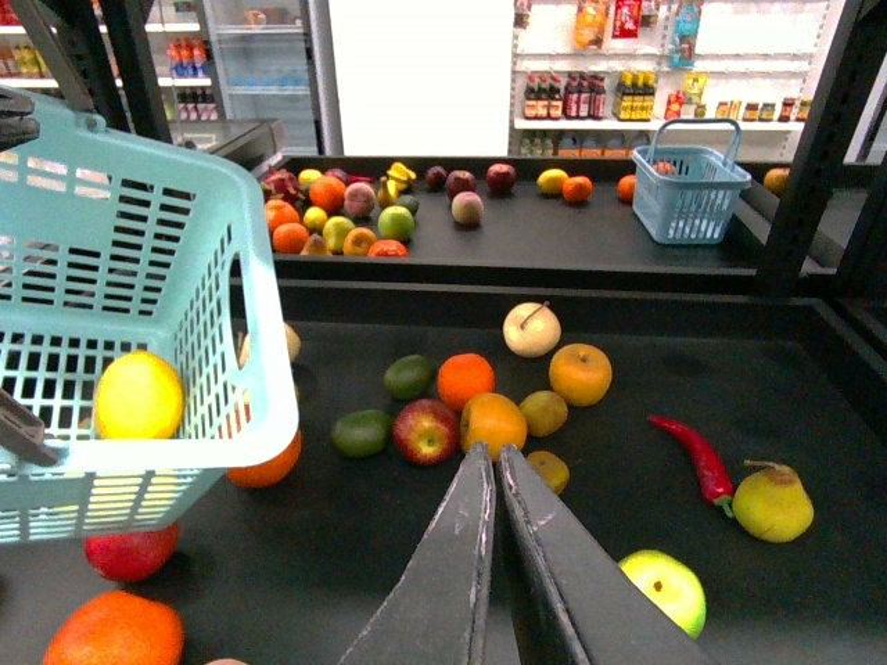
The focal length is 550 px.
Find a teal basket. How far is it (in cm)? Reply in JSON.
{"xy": [106, 270], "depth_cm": 49.5}
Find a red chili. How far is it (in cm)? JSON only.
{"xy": [713, 477], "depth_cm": 63.5}
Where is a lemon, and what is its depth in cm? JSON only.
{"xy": [140, 394], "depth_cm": 44.0}
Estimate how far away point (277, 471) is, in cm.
64.1
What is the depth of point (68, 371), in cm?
51.4
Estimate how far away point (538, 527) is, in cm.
7.6
